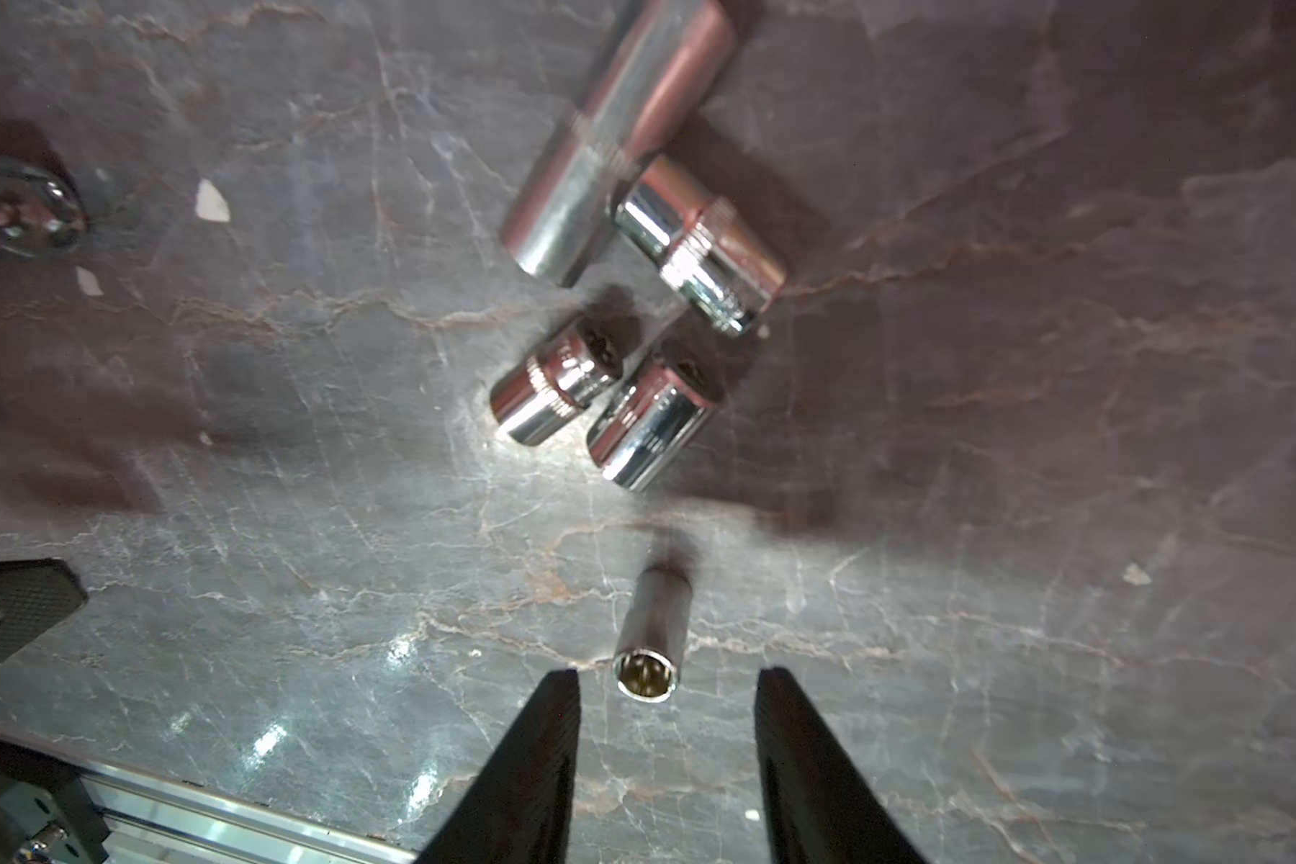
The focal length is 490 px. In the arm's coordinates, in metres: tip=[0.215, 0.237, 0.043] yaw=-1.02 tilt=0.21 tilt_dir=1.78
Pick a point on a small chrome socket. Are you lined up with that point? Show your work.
Small chrome socket: at (651, 633)
Going straight down, the gripper lands at: (677, 631)
Error right in the picture ≈ -0.006 m
Error up in the picture ≈ -0.001 m
Picture right, in the arm's axes = (cos(yaw), sin(yaw)) = (cos(-1.02), sin(-1.02)) = (0.523, -0.852)
Picture up, in the arm's axes = (-sin(yaw), cos(yaw)) = (0.852, 0.523)
Move = error right × picture right + error up × picture up = -0.006 × (0.523, -0.852) + (-0.001) × (0.852, 0.523) = (-0.004, 0.005) m
New position = tip + move = (0.215, 0.237) + (-0.004, 0.005) = (0.211, 0.242) m
Distance to move = √((-0.004)² + 0.005²) = 0.006 m
Lined up (within 0.02 m)? 0.006 < 0.02, so yes
